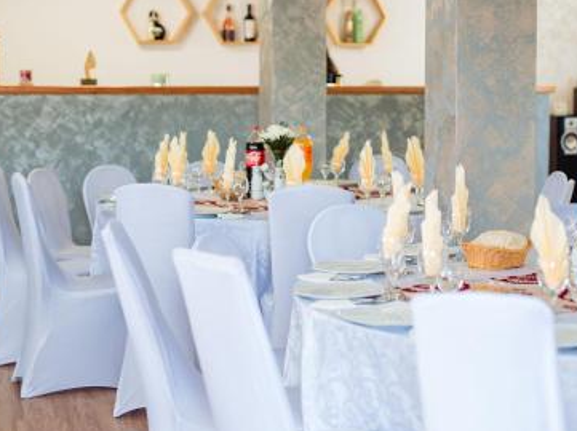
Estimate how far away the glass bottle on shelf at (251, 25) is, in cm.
1184.4
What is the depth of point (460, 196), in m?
4.11
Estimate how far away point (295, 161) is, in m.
6.29
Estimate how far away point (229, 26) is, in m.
11.77
